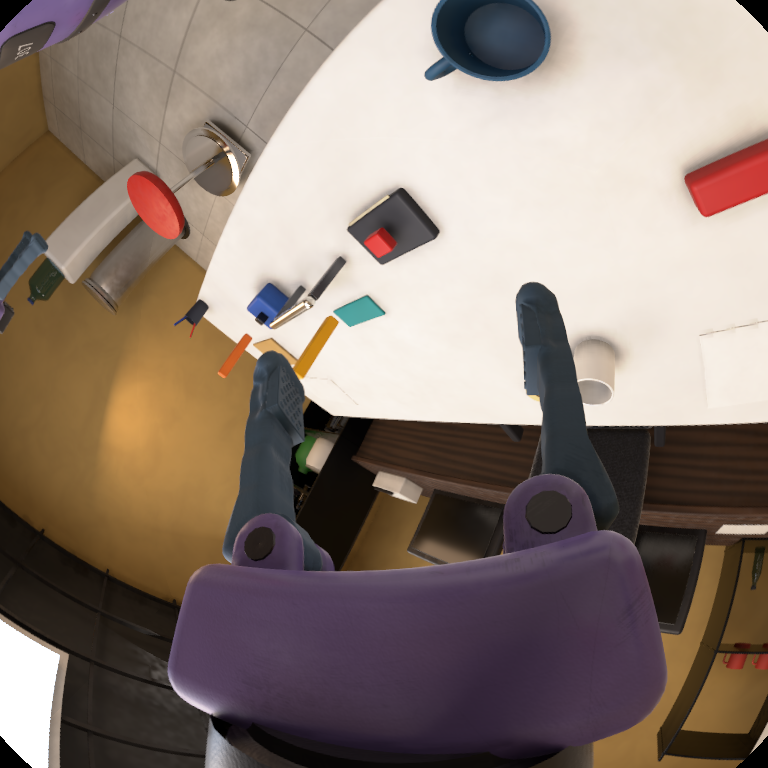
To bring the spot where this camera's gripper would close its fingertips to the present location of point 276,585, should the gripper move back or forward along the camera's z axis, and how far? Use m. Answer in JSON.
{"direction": "back", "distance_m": 0.090}

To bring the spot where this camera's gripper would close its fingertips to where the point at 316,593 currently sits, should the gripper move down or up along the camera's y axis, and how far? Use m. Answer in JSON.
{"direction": "down", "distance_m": 0.052}

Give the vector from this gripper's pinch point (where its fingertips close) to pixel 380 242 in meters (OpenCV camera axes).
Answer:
(-0.012, -0.182, 0.280)

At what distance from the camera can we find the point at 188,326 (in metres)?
2.360

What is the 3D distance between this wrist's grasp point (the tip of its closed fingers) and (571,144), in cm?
31.8

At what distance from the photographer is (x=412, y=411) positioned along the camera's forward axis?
107.3cm

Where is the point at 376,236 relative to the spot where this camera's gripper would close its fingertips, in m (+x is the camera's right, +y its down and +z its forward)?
(-0.018, -0.188, 0.273)

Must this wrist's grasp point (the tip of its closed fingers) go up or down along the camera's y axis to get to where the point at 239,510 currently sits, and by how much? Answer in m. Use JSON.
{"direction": "down", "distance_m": 0.054}

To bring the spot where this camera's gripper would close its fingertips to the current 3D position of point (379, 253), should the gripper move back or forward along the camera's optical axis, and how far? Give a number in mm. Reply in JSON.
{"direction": "forward", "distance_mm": 300}

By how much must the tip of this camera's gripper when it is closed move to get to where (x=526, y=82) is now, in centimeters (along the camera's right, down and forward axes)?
(13.6, -28.3, 5.2)

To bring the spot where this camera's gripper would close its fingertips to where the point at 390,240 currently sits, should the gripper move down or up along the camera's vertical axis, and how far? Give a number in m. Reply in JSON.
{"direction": "up", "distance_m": 0.187}

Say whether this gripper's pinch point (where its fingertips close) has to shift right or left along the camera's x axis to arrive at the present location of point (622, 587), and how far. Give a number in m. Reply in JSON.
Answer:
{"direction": "right", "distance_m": 0.025}

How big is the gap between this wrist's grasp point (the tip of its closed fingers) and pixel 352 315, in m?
0.592

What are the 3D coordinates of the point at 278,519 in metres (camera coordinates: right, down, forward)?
(-0.026, 0.033, 0.069)

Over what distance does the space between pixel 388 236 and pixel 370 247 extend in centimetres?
3.2

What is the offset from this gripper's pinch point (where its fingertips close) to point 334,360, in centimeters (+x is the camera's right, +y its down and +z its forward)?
(-16.5, -5.6, 85.6)

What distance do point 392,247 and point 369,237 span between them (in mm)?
37

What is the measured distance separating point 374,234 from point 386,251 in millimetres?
31

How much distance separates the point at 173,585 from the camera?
6.636 ft

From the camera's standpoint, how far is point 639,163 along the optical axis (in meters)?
0.193
